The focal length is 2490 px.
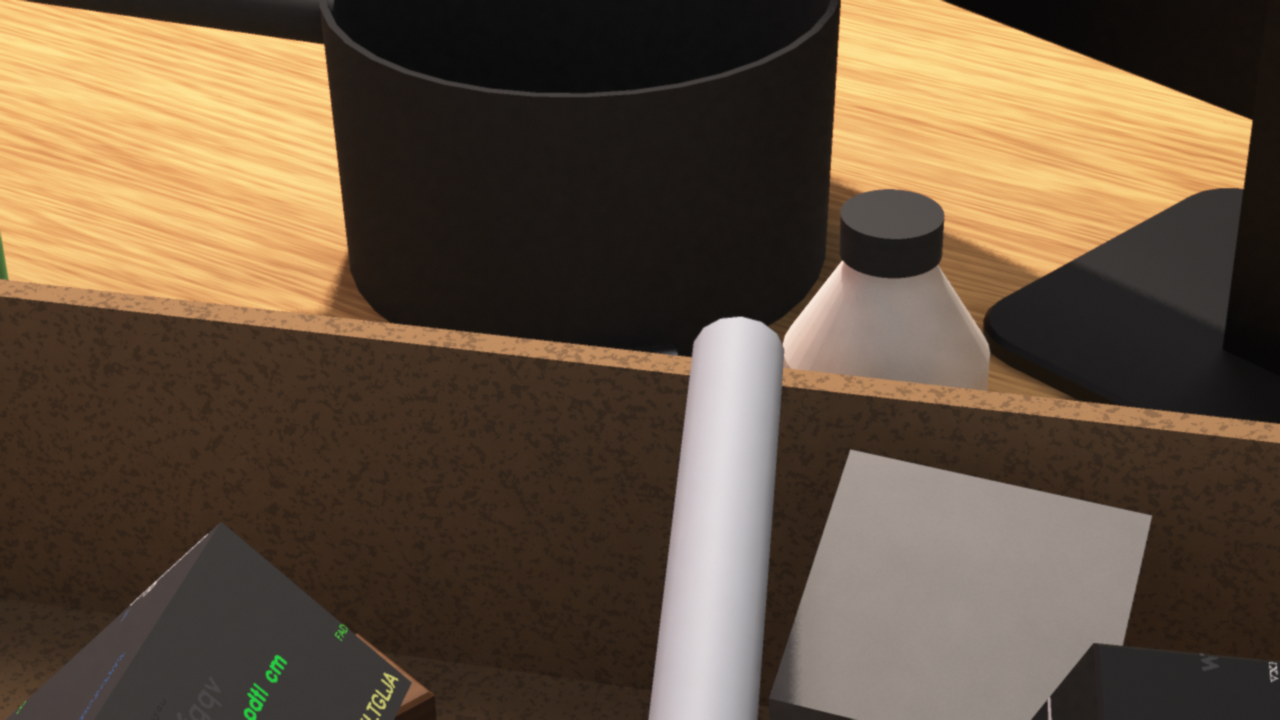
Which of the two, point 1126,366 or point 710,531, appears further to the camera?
point 1126,366

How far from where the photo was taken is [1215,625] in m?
0.709

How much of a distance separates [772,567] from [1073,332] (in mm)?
245

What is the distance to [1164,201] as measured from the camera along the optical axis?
3.412ft

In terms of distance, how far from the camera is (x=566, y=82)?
1.080 m

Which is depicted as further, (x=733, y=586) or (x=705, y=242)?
(x=705, y=242)

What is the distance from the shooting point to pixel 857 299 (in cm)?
72.1

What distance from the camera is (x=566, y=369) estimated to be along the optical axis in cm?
71.4

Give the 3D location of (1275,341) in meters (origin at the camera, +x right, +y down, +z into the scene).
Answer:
(0.230, -0.007, 0.901)

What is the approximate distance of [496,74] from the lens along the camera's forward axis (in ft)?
3.507

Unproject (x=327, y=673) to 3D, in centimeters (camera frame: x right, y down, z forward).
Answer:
(-7.2, 7.2, 57.4)

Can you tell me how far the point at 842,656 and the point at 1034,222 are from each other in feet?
1.416

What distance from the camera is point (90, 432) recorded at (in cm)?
76.8

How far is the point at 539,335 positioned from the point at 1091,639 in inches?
13.44

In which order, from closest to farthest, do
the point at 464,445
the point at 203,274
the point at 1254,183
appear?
the point at 464,445, the point at 1254,183, the point at 203,274

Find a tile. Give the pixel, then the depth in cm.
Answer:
[953,597], 64.0 cm

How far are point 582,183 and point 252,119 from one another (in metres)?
0.277

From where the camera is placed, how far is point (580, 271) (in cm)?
90.9
